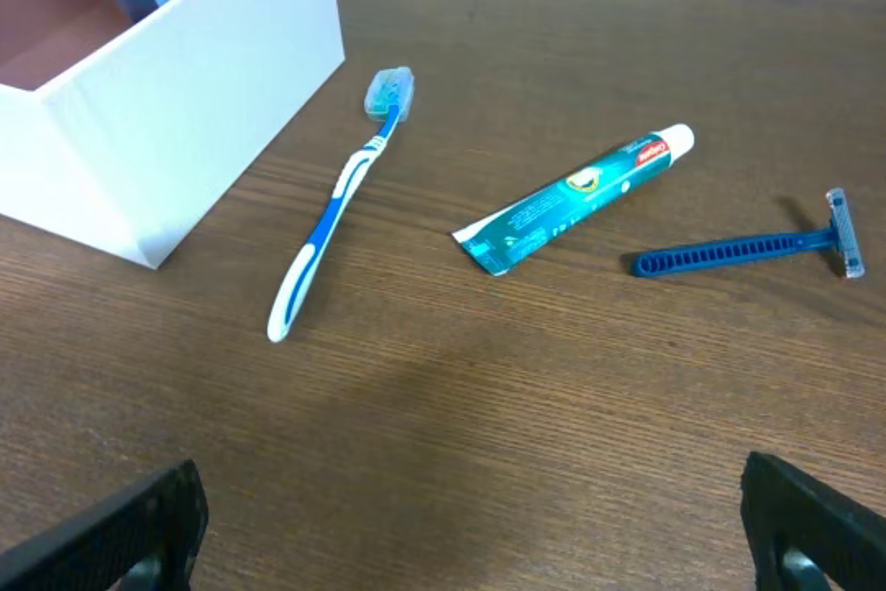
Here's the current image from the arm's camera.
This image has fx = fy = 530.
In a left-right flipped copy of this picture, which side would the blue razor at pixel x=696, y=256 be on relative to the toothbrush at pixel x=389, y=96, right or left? left
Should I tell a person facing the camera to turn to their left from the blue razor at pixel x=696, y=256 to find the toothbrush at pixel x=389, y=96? no
